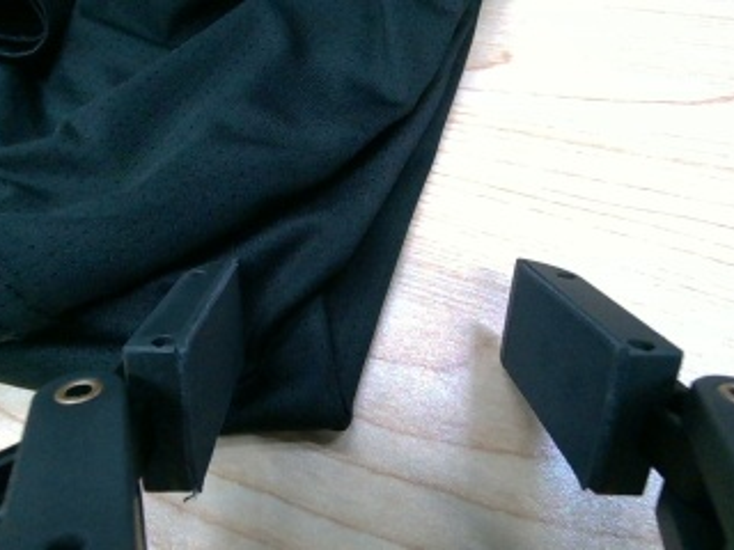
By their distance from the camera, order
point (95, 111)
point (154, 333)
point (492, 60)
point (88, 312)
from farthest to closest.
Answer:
point (492, 60), point (95, 111), point (88, 312), point (154, 333)

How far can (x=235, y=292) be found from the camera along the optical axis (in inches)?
3.42

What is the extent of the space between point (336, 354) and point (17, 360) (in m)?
0.061

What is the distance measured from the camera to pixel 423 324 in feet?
0.369

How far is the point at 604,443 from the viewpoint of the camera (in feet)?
0.230

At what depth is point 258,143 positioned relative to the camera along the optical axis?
0.120 meters

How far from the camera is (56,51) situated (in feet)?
0.464

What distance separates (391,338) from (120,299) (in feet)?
0.185

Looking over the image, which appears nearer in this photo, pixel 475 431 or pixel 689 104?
pixel 475 431

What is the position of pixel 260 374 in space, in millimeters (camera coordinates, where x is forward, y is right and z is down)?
(89, -19, 18)

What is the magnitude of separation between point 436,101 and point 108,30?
0.101 m

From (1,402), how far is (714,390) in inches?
4.83

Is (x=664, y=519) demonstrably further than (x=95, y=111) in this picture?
No

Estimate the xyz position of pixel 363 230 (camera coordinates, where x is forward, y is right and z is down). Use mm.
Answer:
(118, -1, -10)

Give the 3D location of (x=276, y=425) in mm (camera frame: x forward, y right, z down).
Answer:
(99, -18, 30)

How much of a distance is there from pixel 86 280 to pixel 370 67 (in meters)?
0.094

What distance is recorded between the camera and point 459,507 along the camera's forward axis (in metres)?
0.094

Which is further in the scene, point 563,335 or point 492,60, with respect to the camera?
point 492,60

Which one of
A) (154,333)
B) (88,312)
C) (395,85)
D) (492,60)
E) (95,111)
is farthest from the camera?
(492,60)

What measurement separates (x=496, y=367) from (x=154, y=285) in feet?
0.235

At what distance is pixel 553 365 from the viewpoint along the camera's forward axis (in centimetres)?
8.0

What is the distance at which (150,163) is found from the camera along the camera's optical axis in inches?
4.08

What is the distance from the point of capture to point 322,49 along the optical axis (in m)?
0.141
